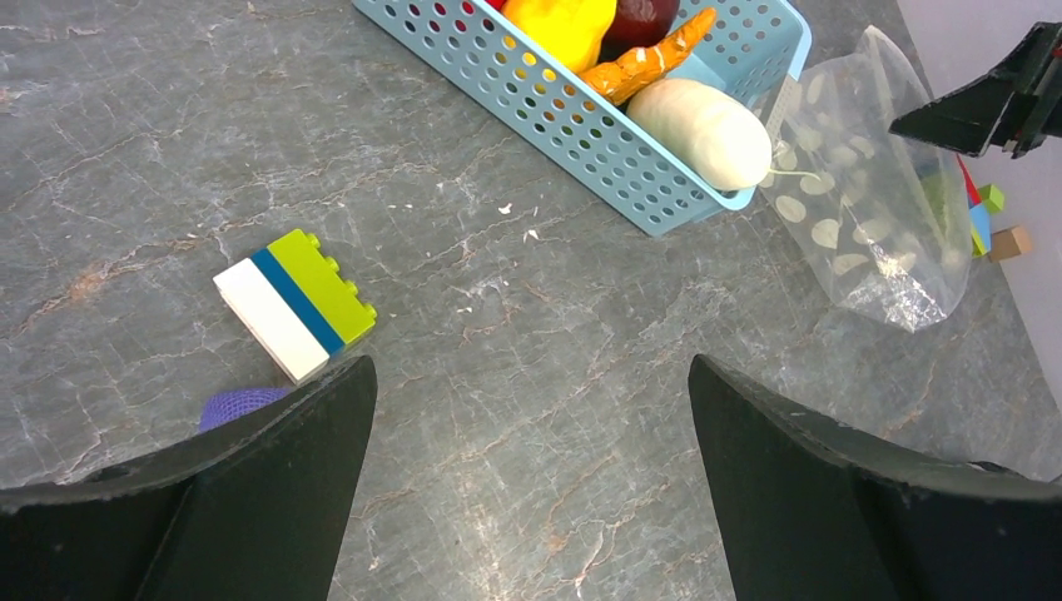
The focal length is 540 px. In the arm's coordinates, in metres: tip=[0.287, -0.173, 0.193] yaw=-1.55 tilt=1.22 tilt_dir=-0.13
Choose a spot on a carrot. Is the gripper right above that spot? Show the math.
Carrot: at (618, 78)
Going straight down, the gripper lands at: (408, 423)
Offset right in the picture ≈ 0.106 m
Offset up in the picture ≈ 0.216 m
Picture right, in the arm's axes = (cos(yaw), sin(yaw)) = (cos(-1.55), sin(-1.55)) = (0.021, -1.000)
Picture up, in the arm's axes = (-sin(yaw), cos(yaw)) = (1.000, 0.021)
Move = offset right · picture right + offset up · picture up = 0.106 · (0.021, -1.000) + 0.216 · (1.000, 0.021) = (0.218, -0.101) m
Target = tip + move = (0.287, -0.173) + (0.218, -0.101) = (0.505, -0.274) m
Length of the move = √(0.218² + (-0.101)²) = 0.240 m
Lined up (within 0.02 m)? 0.240 ≥ 0.02, so no
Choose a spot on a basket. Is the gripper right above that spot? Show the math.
Basket: at (455, 31)
Going straight down, the gripper lands at: (408, 423)
Offset right in the picture ≈ 0.001 m
Offset up in the picture ≈ 0.228 m
Picture right, in the arm's axes = (cos(yaw), sin(yaw)) = (cos(-1.55), sin(-1.55)) = (0.021, -1.000)
Picture up, in the arm's axes = (-sin(yaw), cos(yaw)) = (1.000, 0.021)
Move = offset right · picture right + offset up · picture up = 0.001 · (0.021, -1.000) + 0.228 · (1.000, 0.021) = (0.228, 0.004) m
Target = tip + move = (0.287, -0.173) + (0.228, 0.004) = (0.515, -0.169) m
Length of the move = √(0.228² + 0.004²) = 0.228 m
Lined up (within 0.02 m)? 0.228 ≥ 0.02, so no
